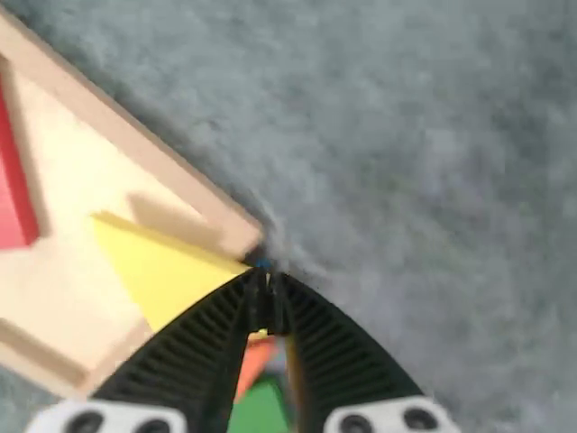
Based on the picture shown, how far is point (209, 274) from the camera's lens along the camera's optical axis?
151 mm

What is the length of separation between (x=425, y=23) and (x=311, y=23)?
0.04 m

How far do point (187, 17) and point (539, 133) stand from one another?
0.13m

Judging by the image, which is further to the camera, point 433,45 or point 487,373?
point 487,373

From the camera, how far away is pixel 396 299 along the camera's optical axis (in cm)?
17.4

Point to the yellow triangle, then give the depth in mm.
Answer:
(167, 265), 151 mm

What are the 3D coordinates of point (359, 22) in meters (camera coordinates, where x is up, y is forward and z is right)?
(0.064, 0.135, 0.020)

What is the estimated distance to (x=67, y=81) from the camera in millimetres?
132

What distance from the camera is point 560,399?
0.644ft

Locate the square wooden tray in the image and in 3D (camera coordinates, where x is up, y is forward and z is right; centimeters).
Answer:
(194, 186), at (1.1, 14.5, -3.7)

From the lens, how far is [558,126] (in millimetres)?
148

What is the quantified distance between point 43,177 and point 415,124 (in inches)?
5.38

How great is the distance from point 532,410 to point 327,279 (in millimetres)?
126

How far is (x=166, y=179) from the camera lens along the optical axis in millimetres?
144

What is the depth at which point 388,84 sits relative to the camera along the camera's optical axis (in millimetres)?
142

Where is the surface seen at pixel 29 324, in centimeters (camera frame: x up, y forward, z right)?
(-4.6, 17.3, -11.4)

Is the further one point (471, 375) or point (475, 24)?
point (471, 375)

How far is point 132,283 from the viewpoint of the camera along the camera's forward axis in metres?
0.15

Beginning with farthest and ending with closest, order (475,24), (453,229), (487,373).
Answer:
1. (487,373)
2. (453,229)
3. (475,24)
